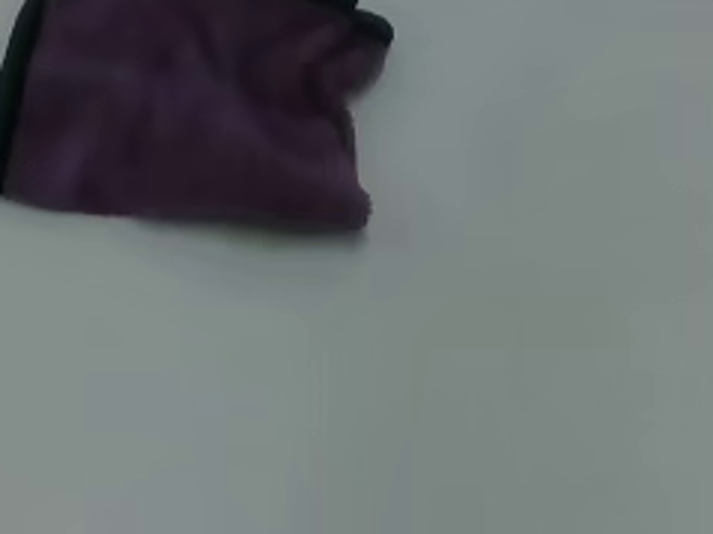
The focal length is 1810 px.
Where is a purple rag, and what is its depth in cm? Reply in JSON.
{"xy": [186, 70], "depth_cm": 57.6}
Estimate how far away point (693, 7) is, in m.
0.617
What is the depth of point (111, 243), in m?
0.554
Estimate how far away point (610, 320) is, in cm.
54.8
